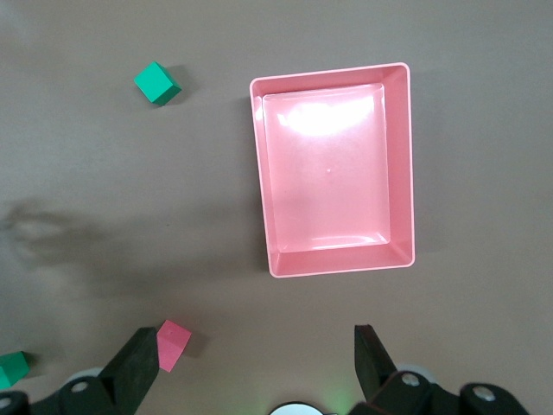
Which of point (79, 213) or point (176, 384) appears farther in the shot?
point (176, 384)

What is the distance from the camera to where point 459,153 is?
61.0 centimetres

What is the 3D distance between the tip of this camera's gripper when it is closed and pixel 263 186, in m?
0.401

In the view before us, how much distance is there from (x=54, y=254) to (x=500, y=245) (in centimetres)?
88.9

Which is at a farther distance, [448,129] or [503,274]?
[503,274]

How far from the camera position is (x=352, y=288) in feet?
2.194

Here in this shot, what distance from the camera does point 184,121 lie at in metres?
0.617

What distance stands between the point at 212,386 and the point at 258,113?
1.910 feet

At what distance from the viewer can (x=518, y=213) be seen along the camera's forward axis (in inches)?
24.72

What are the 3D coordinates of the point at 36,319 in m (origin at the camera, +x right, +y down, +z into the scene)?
(-0.516, 0.236, 0.707)

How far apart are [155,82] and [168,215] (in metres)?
0.245

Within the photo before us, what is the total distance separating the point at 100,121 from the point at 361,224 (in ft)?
1.739

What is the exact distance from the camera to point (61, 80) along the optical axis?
2.003 ft

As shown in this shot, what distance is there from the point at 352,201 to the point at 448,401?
0.547 m

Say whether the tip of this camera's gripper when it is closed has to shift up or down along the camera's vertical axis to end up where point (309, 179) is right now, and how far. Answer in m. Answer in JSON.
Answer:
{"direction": "up", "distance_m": 0.115}

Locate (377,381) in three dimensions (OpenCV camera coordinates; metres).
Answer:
(0.034, 0.060, 0.115)

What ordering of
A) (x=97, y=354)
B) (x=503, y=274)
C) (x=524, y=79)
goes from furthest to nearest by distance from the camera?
(x=97, y=354), (x=503, y=274), (x=524, y=79)

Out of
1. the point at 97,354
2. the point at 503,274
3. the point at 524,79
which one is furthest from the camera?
the point at 97,354

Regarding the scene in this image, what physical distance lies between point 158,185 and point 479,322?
0.698m

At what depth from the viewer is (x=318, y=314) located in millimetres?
682

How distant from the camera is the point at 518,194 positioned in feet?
2.036

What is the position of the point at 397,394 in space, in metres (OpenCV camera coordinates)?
(0.035, 0.055, 0.097)

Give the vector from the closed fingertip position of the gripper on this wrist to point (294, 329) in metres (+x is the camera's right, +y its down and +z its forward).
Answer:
(0.043, 0.190, 0.527)

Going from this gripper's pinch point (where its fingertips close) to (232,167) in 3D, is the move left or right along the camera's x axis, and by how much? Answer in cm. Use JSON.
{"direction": "left", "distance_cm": 7.7}

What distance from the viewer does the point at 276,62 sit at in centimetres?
59.2

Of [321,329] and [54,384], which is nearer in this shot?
[321,329]

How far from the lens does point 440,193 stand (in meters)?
0.626
